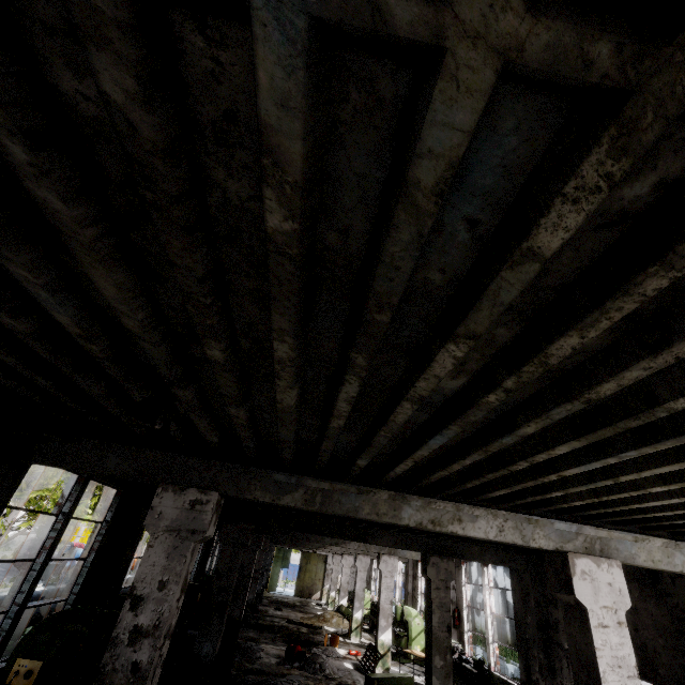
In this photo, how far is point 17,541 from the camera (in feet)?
110

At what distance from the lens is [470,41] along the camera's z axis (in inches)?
34.7

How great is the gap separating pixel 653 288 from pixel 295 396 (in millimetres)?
2545

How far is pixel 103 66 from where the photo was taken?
105 centimetres

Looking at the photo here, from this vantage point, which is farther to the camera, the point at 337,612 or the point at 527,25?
the point at 337,612

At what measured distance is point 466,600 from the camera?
14.1 meters

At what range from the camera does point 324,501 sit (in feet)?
16.6

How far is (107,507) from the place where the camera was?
28.6 ft

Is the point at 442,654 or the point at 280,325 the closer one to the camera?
the point at 280,325

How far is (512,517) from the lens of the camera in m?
5.20

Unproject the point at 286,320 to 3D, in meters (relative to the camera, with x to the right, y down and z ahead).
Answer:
(-0.34, -0.13, 2.05)

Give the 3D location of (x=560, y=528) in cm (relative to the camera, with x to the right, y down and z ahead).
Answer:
(333, 284, 524)

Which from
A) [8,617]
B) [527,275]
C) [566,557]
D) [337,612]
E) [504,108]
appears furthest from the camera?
[337,612]

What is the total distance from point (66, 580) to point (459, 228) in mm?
27445

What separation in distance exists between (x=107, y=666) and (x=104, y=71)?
5.53 metres

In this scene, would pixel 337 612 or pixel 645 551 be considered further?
pixel 337 612

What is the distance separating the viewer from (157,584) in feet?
13.9

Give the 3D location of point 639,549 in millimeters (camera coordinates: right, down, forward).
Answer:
(4583, 3196, 5285)

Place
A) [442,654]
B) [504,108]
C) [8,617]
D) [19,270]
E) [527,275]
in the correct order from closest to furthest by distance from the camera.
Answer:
[504,108] < [527,275] < [19,270] < [8,617] < [442,654]

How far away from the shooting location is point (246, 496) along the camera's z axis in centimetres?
498

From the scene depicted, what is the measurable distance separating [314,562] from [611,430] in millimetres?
39643

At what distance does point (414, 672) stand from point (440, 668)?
713 centimetres

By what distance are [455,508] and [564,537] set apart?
1.76 m
